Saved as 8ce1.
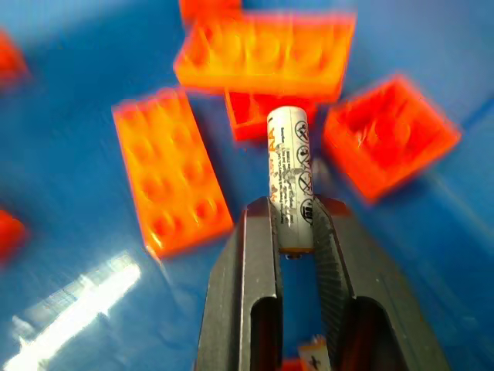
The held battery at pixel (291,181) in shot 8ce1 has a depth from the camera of 3.8 inches.
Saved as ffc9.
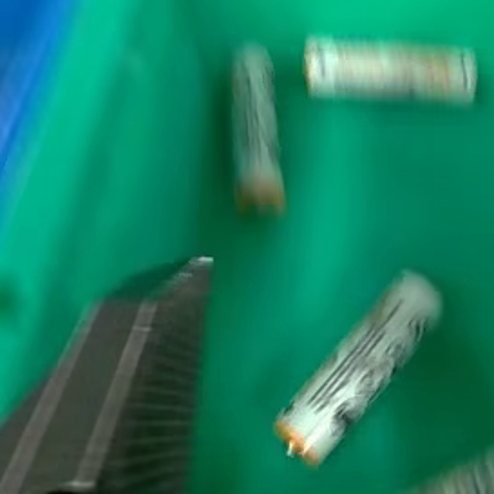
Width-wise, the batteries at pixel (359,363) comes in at 0.7 inches.
